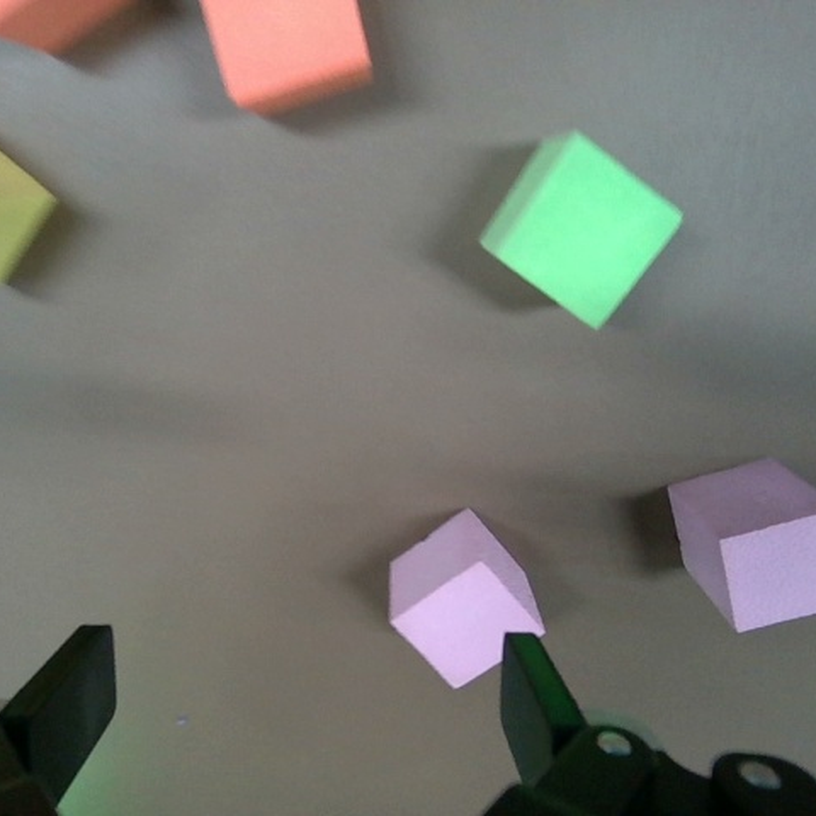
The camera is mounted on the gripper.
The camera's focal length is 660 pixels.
Sweeping your eyes right to left across the picture, which one do you see second, the purple block near (762, 536) or the green block near (580, 228)? Answer: the green block
Is the purple block near (762, 536) closer to the image's right edge than to its left edge? Answer: yes
To swap the orange block near (286, 51) and the green block near (580, 228), which way should someone at the camera slide the green block near (580, 228), right or left? Answer: left
Sweeping upward from the bottom border of the picture, would the purple block near (762, 536) be reached after the green block near (580, 228)? Answer: no
Measuring distance in pixels from the image's bottom edge, which of the purple block near (762, 536) or the green block near (580, 228) is closer? Answer: the purple block
